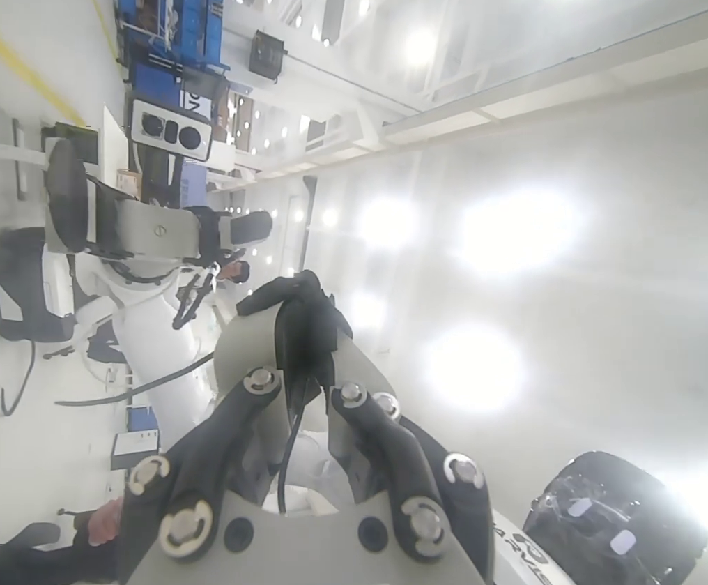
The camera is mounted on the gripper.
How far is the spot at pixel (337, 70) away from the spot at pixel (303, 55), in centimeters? around 59.7 centimeters
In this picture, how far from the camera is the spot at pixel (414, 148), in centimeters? around 540.5 centimeters
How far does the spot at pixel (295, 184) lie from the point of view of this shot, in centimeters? around 691.9 centimeters
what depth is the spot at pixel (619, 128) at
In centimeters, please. around 373.0 centimeters
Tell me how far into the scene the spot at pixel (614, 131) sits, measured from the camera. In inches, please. around 148.0 inches
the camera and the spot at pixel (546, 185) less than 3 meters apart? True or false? false
